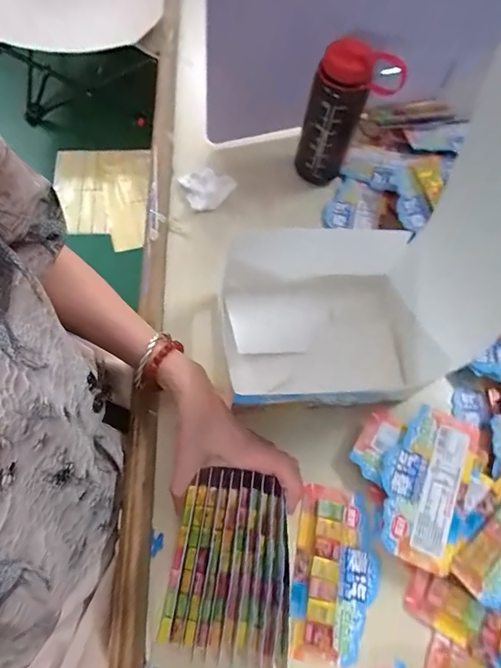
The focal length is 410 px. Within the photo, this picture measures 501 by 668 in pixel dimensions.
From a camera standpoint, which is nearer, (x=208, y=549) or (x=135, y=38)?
(x=208, y=549)

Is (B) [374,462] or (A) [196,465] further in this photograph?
(B) [374,462]

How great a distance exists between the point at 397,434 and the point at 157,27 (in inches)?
50.68

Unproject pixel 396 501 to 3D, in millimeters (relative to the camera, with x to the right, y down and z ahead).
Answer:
(139, 160, 394)

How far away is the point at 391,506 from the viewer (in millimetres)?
393

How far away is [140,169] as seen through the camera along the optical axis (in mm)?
1616

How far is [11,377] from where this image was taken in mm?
239

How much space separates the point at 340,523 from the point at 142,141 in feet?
4.396

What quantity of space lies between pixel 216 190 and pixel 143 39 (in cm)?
101.1

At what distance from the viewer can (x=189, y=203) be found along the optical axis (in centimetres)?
54.5

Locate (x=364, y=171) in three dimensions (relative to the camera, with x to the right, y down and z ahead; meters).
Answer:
(0.162, -0.230, 0.586)

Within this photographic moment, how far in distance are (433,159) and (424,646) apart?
1.830ft

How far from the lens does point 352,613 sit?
379 mm

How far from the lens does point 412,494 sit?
0.395 metres

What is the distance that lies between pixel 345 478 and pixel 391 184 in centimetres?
39.4

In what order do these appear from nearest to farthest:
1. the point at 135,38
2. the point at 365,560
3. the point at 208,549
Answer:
the point at 208,549 < the point at 365,560 < the point at 135,38

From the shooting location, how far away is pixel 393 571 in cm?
39.3

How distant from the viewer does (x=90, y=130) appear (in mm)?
1402

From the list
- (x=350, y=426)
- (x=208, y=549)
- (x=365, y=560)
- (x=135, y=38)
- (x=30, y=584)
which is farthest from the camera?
(x=135, y=38)

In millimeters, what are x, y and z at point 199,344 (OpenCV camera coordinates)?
(-64, 13, 512)

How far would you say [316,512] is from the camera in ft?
1.332

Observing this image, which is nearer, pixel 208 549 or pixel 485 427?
pixel 208 549

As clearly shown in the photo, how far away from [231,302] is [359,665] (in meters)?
0.389
